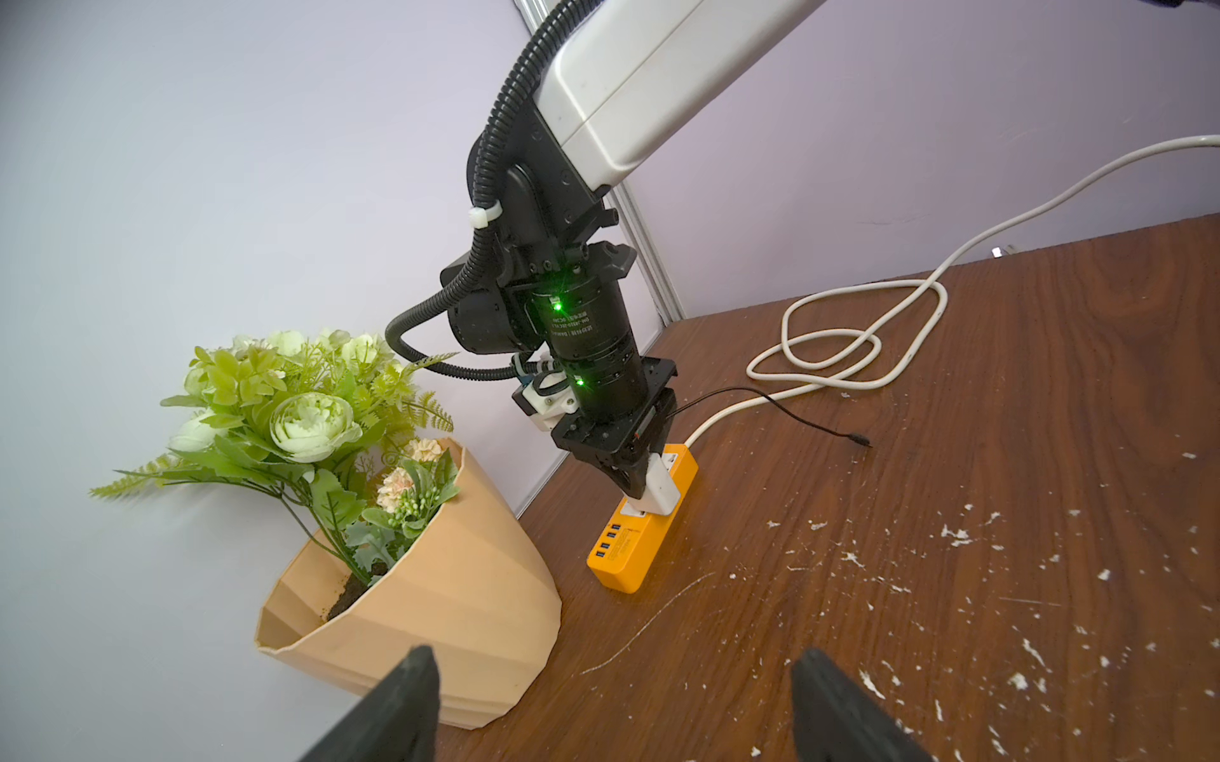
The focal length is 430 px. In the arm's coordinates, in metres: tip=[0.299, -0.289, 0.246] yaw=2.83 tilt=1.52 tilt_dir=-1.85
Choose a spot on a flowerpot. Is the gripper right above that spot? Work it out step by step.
Flowerpot: at (455, 594)
Spot straight below the gripper: below the picture
Offset right in the picture: about -0.178 m
Offset up in the picture: about 0.147 m
Picture right, in the arm's axes = (cos(yaw), sin(yaw)) = (cos(2.83), sin(2.83)) = (-0.952, 0.307)
Picture up, in the arm's axes = (-sin(yaw), cos(yaw)) = (-0.307, -0.952)
Move = offset right * picture right + offset up * picture up = -0.178 * (-0.952, 0.307) + 0.147 * (-0.307, -0.952) = (0.124, -0.195) m
Target = tip + move = (0.299, -0.289) + (0.124, -0.195) = (0.423, -0.484) m
Distance to move = sqrt(0.124^2 + (-0.195)^2) = 0.231 m
Lined up (within 0.02 m)? 0.231 >= 0.02, so no
